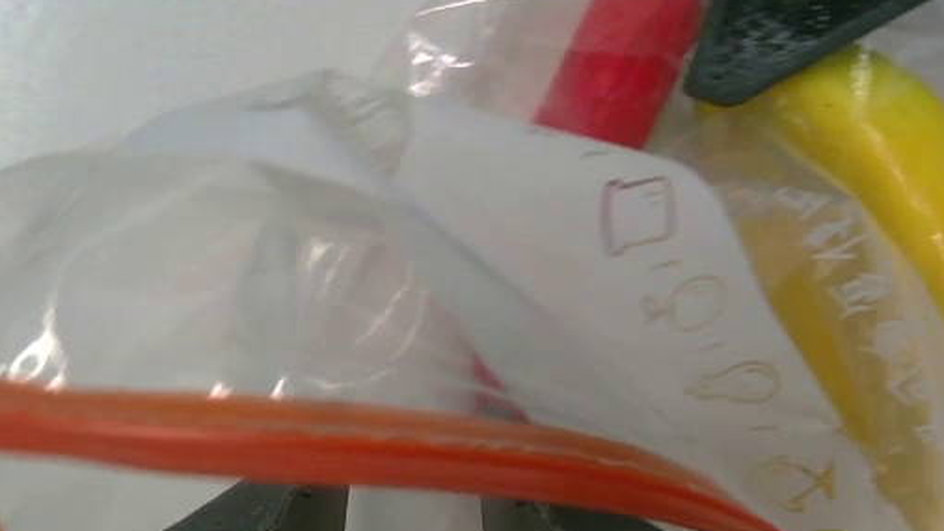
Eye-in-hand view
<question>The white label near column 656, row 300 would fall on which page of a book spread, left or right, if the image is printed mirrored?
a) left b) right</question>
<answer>a)</answer>
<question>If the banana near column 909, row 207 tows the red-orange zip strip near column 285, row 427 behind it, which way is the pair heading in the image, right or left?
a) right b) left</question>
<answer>a)</answer>
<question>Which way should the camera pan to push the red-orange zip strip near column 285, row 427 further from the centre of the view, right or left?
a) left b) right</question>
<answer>b)</answer>
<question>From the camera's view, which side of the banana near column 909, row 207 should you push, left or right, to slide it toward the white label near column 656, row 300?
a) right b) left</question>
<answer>a)</answer>
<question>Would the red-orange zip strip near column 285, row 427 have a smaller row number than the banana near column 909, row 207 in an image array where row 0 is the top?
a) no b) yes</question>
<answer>a)</answer>
